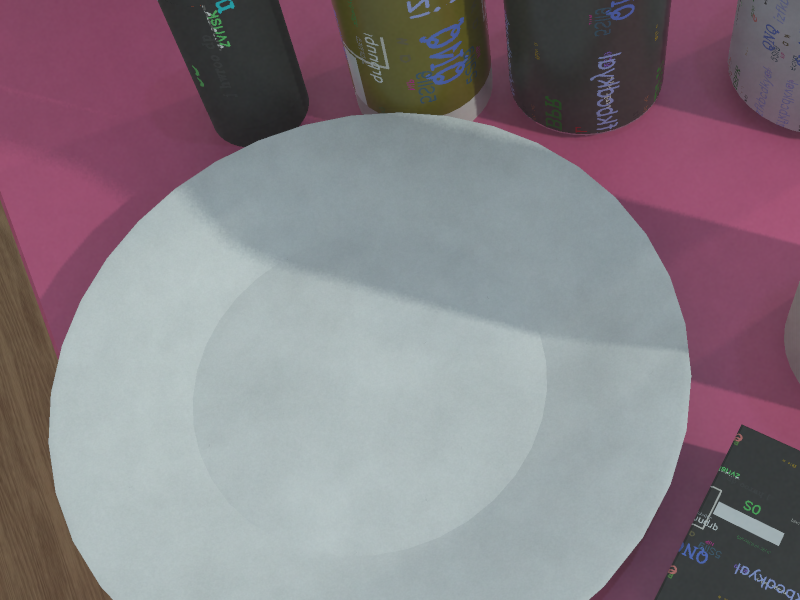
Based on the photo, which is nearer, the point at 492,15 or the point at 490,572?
the point at 490,572

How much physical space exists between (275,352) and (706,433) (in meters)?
0.18

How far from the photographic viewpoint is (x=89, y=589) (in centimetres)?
121.8

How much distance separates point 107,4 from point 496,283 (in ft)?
0.97

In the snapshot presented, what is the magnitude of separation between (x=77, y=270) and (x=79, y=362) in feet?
0.22

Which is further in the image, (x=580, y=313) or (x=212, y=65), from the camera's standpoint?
(x=212, y=65)

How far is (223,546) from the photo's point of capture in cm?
41.2

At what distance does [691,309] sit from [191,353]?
217mm

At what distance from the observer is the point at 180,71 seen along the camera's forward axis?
56.2cm

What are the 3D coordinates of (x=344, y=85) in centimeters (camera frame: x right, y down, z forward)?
(-2.8, -11.0, 54.0)

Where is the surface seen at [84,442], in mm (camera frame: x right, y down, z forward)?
(-130, 59, 433)

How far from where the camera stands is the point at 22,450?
4.348 ft

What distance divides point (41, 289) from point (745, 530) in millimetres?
331

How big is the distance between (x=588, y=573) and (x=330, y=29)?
324mm

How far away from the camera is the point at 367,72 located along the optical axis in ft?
1.59

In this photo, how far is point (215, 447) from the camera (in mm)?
440

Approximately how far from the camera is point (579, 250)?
45.2 cm

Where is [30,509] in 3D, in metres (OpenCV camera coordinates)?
(-0.450, 0.255, 1.281)

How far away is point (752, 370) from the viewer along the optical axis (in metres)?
0.43

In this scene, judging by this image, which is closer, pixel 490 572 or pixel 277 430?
pixel 490 572

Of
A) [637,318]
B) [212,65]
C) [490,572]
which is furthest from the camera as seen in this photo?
[212,65]

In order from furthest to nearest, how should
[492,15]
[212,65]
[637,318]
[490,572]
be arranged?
[492,15] > [212,65] > [637,318] > [490,572]

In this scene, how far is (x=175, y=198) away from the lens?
48.8 centimetres
